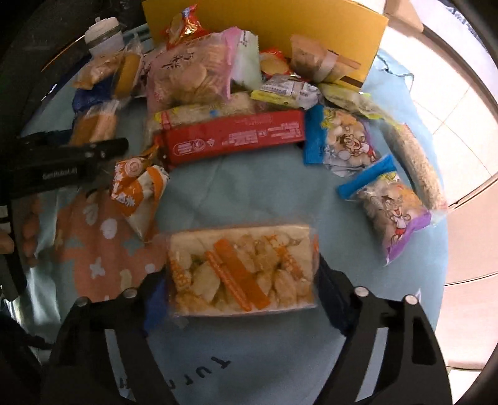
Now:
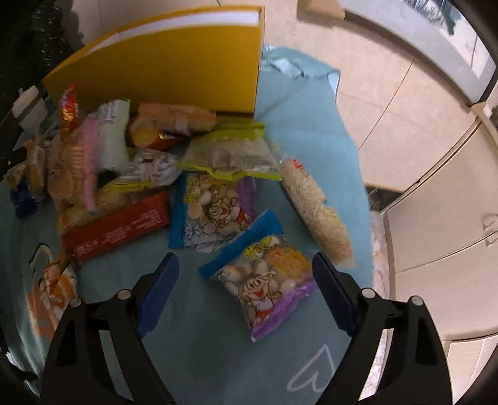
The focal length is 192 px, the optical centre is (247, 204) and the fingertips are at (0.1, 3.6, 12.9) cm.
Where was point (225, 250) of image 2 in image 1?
[361, 175]
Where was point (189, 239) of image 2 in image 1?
[327, 158]
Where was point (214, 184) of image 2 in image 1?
[343, 122]
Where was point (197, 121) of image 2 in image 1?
[340, 67]
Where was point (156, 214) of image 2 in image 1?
[297, 127]
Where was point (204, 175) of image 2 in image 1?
[340, 111]
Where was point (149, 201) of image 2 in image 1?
[292, 113]
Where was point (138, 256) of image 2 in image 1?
[259, 168]
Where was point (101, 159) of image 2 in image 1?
[233, 68]
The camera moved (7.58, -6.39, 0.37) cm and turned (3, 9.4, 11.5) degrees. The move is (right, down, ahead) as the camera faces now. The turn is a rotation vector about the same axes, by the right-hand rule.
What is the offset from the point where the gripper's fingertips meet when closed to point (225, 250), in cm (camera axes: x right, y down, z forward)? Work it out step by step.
In image 1: (361, 175)
Lens distortion: too large to triangulate
Depth ≈ 13.5 cm
Right of the camera = (x - centre x) × depth / focal length = (225 - 247) × 13.5 / 192 = -1.5 cm
Down from the camera = (y - centre y) × depth / focal length = (250 - 204) × 13.5 / 192 = 3.2 cm
Offset = (right, down, depth) - fingertips = (-1.5, 3.2, 13.5) - (0.1, 3.6, 12.9) = (-1.6, -0.4, 0.6) cm
Between the fingers? maybe
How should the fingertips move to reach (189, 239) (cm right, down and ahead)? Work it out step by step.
In image 1: (327, 158)
Lens distortion: too large to triangulate
Depth ≈ 14.2 cm
Right of the camera ≈ -4.5 cm
Down from the camera ≈ 2.7 cm
Offset = (right, down, depth) - fingertips = (-4.5, 2.7, 14.2) - (0.1, 3.6, 12.9) = (-4.6, -0.9, 1.3) cm
Between the fingers? maybe
